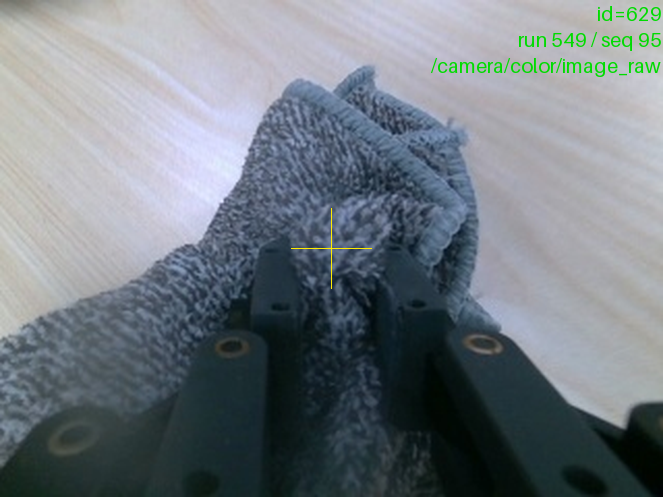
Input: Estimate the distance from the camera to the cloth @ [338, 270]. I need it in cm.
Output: 9.6
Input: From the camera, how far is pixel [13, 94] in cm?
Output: 17.9
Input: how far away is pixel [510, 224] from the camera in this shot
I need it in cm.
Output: 15.2
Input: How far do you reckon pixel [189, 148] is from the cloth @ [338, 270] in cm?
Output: 9.9
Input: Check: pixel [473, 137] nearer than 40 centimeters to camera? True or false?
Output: true
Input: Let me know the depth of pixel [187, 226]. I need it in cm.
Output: 15.4
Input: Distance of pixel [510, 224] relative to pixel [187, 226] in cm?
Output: 10.8
